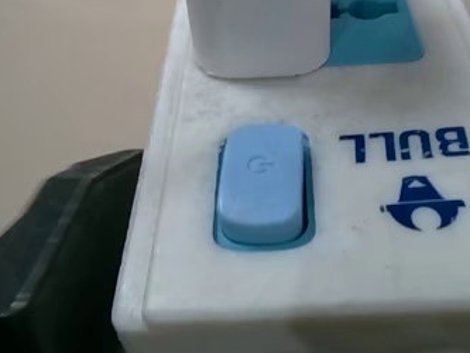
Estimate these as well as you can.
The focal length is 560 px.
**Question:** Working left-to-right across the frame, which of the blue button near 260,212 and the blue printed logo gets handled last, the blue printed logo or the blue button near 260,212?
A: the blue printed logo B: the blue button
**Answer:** A

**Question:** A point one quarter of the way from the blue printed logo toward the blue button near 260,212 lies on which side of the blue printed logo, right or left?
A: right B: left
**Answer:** B

